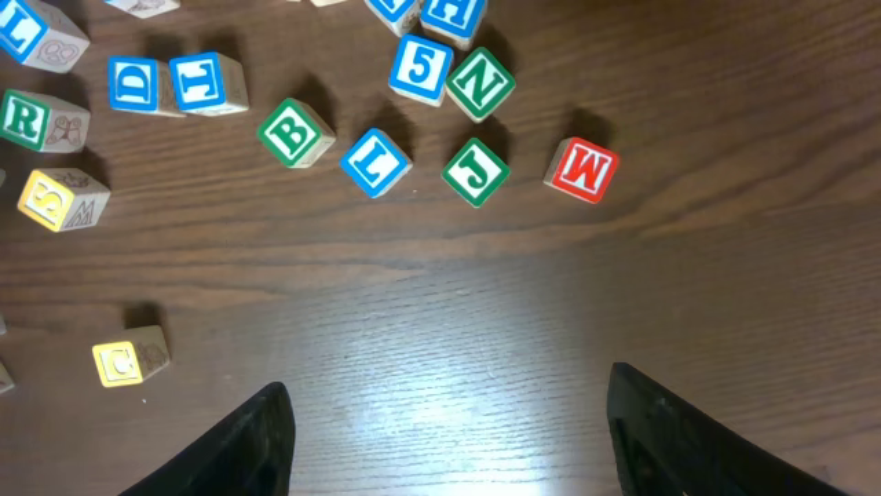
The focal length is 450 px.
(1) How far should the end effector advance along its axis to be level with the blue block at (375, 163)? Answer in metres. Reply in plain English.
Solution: Counting only the direction the gripper points, the blue block at (375, 163) is ahead of the jaw tips by 0.186 metres.
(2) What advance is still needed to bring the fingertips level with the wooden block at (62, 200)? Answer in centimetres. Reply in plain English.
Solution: In the pointing direction, the distance still to close between the jaws and the wooden block at (62, 200) is 19.2 centimetres.
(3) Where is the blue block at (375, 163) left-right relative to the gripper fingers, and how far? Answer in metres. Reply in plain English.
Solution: Centering the tool tip on the blue block at (375, 163) calls for a sideways translation of 0.037 metres to the left.
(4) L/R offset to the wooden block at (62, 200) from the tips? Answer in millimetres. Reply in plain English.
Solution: I need to move sideways to line up with the wooden block at (62, 200), and the move is 237 millimetres to the left.
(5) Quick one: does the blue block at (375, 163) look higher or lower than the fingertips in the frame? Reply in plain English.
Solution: The blue block at (375, 163) is higher in the frame.
